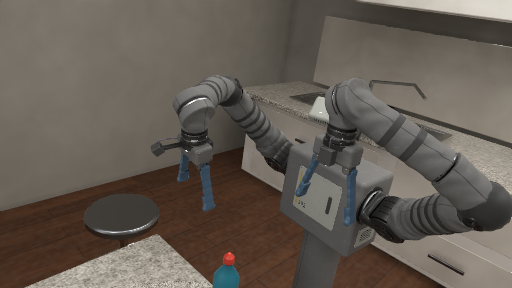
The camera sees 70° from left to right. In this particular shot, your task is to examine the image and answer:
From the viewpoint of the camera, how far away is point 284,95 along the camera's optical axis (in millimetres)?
3492

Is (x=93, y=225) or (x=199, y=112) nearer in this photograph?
(x=199, y=112)

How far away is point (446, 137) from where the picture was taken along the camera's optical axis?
9.417 ft

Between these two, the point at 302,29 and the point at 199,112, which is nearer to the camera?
the point at 199,112

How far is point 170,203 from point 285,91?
1546 mm

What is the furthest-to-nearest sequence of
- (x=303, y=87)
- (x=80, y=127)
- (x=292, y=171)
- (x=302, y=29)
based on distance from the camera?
(x=302, y=29), (x=303, y=87), (x=80, y=127), (x=292, y=171)

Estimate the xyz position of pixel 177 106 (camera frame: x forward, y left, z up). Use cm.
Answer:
(81.7, 17.6, 8.4)

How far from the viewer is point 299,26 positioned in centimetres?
426.9

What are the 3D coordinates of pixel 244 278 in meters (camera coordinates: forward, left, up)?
(2.457, 0.077, -0.906)

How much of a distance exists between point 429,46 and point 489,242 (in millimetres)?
1782

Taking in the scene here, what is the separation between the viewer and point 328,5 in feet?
12.985

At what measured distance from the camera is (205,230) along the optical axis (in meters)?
2.883

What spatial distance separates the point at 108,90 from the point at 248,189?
1554 mm

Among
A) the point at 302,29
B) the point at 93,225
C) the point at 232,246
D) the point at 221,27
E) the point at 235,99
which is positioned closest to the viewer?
the point at 235,99

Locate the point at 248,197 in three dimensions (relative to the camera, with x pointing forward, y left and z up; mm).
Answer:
(3433, 71, -504)

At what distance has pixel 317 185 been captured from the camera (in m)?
1.193

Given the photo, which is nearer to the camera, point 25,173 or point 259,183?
point 25,173

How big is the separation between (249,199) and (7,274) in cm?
189.3

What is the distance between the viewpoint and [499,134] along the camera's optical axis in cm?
302.4

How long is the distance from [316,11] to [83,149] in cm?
280.5

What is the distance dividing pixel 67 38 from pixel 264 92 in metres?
1.702

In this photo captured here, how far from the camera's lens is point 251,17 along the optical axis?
386.9 cm

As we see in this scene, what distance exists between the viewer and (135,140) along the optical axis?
11.120 feet
